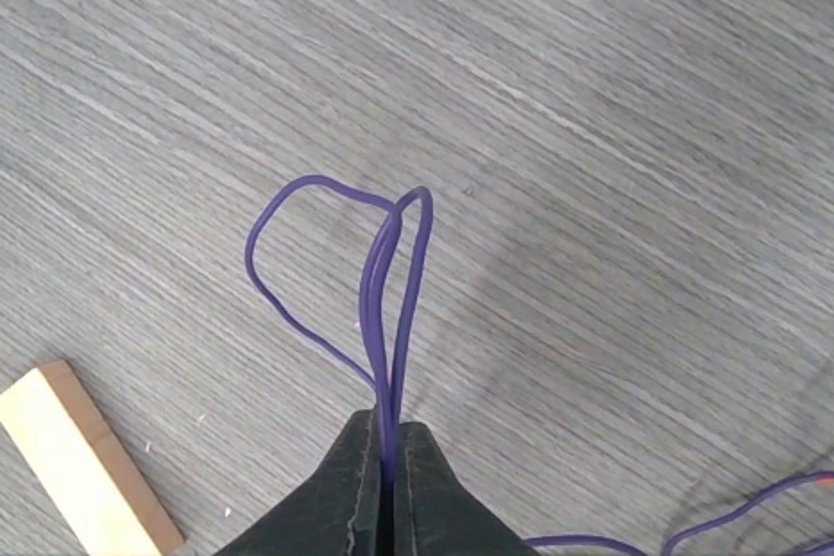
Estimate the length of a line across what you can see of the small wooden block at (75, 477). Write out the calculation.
Real span ≈ 2.8 cm
Opposite edges: (50, 495), (122, 447)
Span in the image = √((122 − 50)² + (495 − 447)²) = 87 px
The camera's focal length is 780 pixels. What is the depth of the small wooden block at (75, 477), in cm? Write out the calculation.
Distance = focal length × real span / span in the image = 780 × 2.8 / 87 = 25.1 cm
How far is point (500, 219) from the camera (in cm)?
22.0
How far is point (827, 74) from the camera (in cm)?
19.4
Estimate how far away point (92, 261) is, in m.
0.25
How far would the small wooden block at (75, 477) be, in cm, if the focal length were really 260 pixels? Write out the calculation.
Distance = focal length × real span / span in the image = 260 × 2.8 / 87 = 8.4 cm
